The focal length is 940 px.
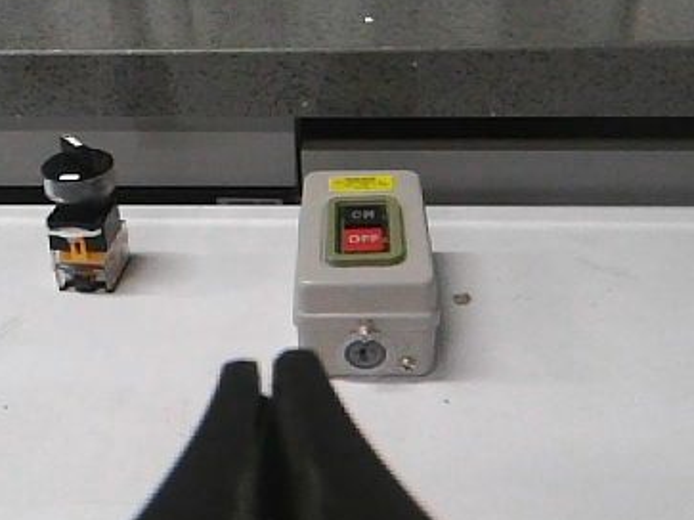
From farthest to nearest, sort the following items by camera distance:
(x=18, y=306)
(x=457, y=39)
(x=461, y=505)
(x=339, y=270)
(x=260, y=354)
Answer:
(x=457, y=39) → (x=18, y=306) → (x=260, y=354) → (x=339, y=270) → (x=461, y=505)

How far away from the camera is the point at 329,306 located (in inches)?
15.12

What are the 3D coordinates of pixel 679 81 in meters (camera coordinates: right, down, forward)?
(0.164, -0.089, 0.479)

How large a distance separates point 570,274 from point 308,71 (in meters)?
0.165

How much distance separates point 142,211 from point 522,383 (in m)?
0.239

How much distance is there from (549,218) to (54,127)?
10.93 inches

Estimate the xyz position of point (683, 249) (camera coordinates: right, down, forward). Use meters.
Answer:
(0.168, -0.006, 0.495)

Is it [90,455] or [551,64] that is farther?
[551,64]

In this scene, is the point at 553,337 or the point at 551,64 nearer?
the point at 553,337

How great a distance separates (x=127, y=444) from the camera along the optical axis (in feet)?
1.224

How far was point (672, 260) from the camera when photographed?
1.595 ft

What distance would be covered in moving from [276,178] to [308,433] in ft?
1.477

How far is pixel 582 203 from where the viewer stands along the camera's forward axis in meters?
0.537

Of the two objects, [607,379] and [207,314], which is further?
[207,314]

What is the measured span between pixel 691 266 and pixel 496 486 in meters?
0.186

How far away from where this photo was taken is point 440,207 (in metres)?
0.532

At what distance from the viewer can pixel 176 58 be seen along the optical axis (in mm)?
482

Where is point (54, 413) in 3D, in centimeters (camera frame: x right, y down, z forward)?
(-12.0, 6.3, 38.7)

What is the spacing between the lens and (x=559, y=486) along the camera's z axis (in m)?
0.357

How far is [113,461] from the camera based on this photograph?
1.198 feet

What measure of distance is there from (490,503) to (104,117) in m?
0.292

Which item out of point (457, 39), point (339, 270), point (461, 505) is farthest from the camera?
point (457, 39)

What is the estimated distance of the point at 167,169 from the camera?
1.750 feet
